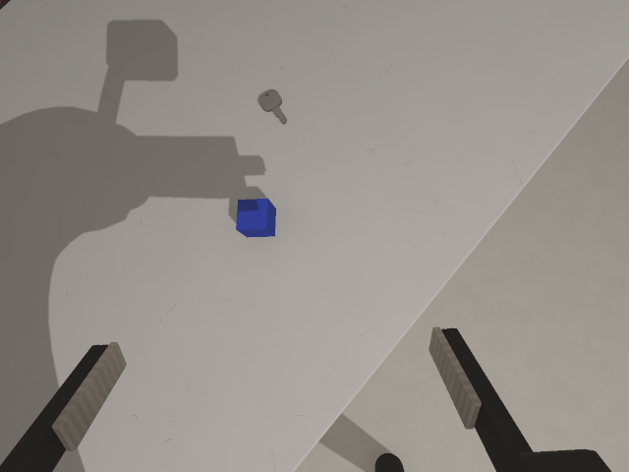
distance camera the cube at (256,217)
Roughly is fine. About 275 mm
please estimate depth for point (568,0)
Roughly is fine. About 313 mm
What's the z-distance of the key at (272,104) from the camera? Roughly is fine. About 330 mm
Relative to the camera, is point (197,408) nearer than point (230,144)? Yes
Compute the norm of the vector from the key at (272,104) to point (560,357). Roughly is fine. About 1204 mm
